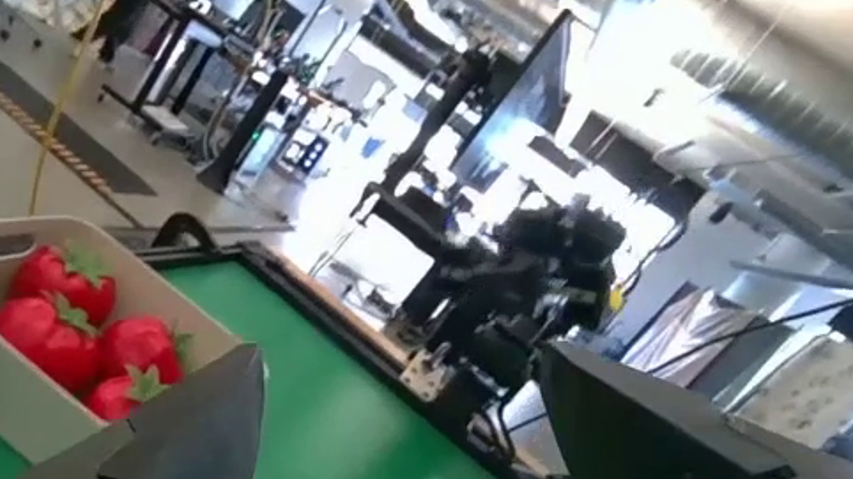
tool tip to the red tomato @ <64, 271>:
34.6 cm
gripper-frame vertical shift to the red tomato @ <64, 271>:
down: 7.4 cm
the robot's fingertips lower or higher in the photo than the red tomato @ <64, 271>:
lower
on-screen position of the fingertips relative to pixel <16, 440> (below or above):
above
